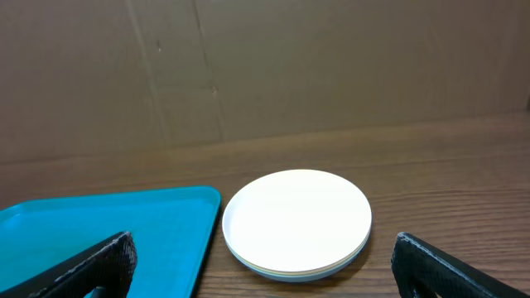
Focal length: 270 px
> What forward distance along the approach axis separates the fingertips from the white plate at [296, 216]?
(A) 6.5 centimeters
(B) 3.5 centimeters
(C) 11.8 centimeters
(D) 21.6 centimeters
D
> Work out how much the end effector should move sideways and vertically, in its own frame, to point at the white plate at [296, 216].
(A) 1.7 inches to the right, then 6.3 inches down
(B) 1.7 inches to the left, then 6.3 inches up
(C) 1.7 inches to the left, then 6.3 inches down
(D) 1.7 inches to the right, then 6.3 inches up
A
